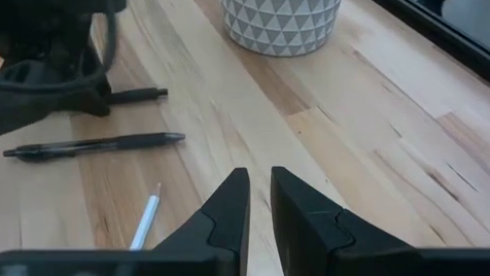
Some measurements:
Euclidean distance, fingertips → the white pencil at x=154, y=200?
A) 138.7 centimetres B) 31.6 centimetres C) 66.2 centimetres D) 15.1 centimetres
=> D)
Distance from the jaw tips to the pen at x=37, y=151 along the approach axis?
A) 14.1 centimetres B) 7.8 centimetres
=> A)
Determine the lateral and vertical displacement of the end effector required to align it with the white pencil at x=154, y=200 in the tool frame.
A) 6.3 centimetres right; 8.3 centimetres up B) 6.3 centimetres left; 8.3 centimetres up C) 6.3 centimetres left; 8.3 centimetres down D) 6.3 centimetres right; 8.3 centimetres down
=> C)
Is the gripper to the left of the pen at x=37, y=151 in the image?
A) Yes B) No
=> B)
